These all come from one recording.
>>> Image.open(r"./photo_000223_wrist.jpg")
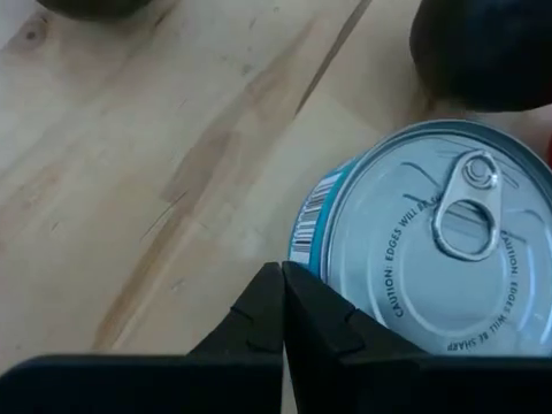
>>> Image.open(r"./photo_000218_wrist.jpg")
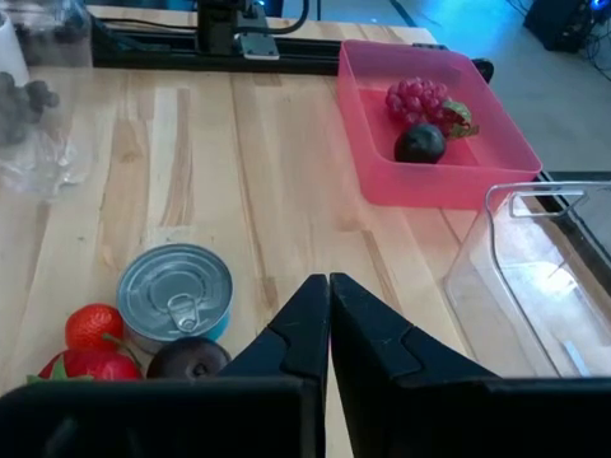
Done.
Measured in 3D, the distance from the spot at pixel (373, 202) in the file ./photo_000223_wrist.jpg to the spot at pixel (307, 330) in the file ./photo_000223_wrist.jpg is 41mm.
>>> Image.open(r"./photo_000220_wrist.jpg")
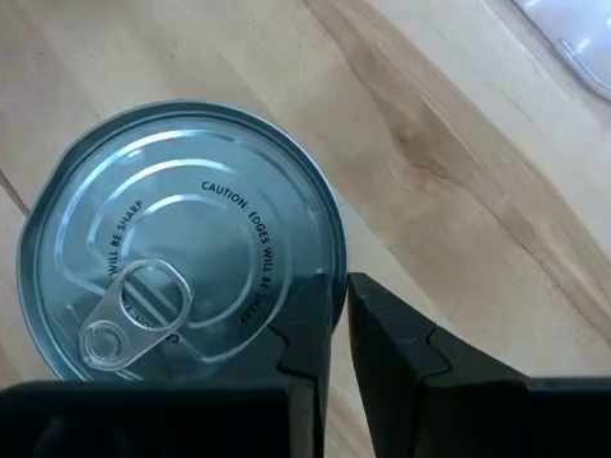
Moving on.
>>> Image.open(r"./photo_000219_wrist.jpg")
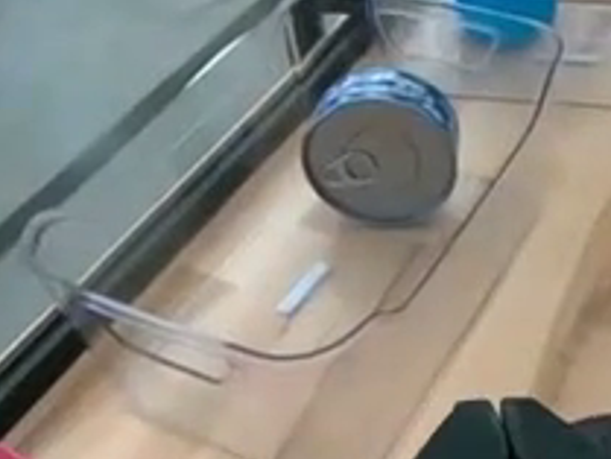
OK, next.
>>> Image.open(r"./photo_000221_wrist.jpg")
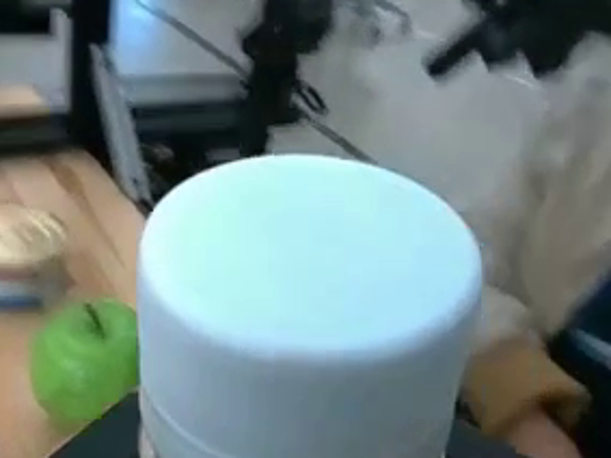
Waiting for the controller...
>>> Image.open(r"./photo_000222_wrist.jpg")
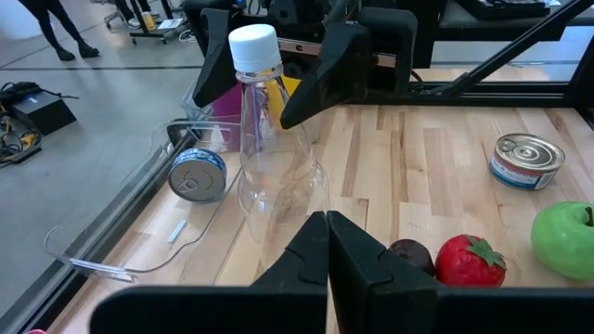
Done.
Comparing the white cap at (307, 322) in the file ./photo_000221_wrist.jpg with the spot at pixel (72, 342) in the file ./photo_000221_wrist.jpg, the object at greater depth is the spot at pixel (72, 342) in the file ./photo_000221_wrist.jpg.
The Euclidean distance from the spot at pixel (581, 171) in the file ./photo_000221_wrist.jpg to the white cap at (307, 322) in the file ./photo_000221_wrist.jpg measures 613mm.
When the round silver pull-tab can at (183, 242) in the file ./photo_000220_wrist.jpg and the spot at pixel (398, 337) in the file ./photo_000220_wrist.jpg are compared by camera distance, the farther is the round silver pull-tab can at (183, 242) in the file ./photo_000220_wrist.jpg.
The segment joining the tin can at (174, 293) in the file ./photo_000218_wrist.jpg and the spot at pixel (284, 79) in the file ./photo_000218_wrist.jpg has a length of 389mm.
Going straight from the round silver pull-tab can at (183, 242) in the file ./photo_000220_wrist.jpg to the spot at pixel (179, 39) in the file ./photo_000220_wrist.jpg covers 75mm.
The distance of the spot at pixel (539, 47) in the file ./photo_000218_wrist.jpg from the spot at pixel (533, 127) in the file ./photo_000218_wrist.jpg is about 1194mm.
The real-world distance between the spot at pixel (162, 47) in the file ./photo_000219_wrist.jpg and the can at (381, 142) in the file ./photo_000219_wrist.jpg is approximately 2023mm.
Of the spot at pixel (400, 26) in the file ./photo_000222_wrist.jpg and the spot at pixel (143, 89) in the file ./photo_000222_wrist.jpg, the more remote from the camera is the spot at pixel (143, 89) in the file ./photo_000222_wrist.jpg.
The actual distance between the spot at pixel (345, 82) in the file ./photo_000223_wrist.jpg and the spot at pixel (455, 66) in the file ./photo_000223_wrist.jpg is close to 37mm.
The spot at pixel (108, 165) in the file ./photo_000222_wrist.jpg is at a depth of 2099mm.
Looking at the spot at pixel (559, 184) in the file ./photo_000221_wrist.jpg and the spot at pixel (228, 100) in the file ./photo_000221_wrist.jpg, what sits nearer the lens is the spot at pixel (559, 184) in the file ./photo_000221_wrist.jpg.
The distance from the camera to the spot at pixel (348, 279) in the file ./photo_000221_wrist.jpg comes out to 68mm.
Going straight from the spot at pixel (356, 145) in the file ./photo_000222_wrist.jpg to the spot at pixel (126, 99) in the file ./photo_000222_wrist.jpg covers 2979mm.
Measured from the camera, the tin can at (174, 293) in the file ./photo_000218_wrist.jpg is 314mm away.
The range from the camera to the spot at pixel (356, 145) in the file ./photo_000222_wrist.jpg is 556mm.
